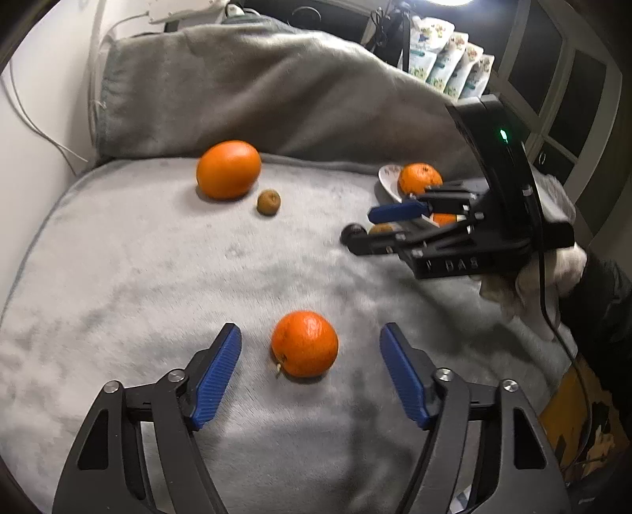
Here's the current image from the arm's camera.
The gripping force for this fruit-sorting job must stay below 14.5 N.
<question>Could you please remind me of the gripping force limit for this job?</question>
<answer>14.5 N</answer>
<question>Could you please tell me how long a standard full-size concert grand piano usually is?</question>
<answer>A concert grand piano is usually about 2.7 metres long.</answer>
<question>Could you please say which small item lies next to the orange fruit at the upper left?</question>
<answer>A small, round brown fruit lies next to the orange fruit at the upper left.</answer>
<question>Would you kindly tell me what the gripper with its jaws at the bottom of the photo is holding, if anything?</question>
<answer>Nothing; its jaws are open.</answer>
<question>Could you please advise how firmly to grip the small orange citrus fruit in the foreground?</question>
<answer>Gently, to avoid bruising it.</answer>
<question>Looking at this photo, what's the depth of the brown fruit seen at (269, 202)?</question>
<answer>9.3 inches.</answer>
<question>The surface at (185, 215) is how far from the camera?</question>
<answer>8.5 inches.</answer>
